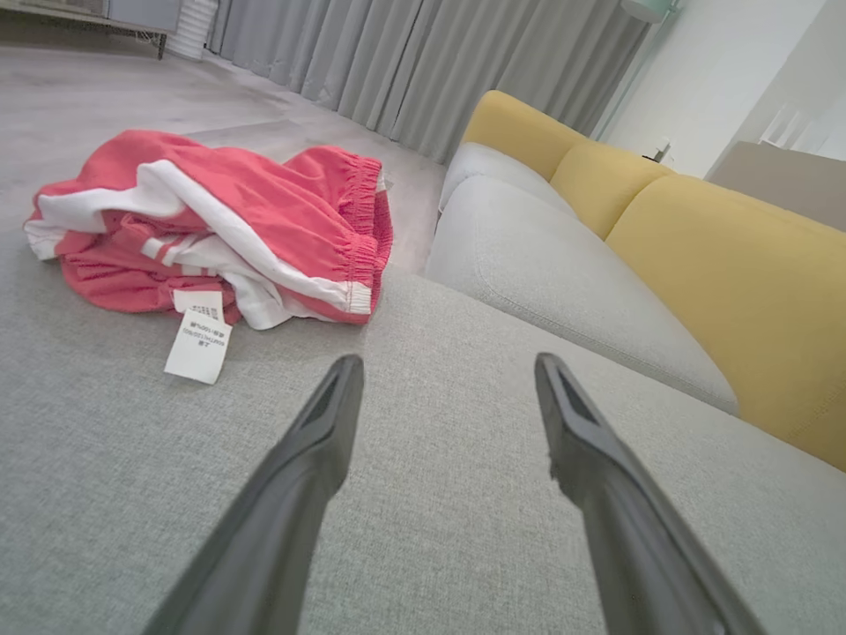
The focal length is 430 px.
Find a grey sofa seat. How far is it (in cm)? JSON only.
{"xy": [70, 459], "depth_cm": 16.8}
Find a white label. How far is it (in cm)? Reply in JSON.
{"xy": [199, 347], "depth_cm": 22.0}
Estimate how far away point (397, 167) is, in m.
2.715
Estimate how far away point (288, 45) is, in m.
3.196
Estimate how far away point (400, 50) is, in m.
3.210
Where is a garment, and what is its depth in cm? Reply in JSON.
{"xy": [180, 214], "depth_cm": 22.5}
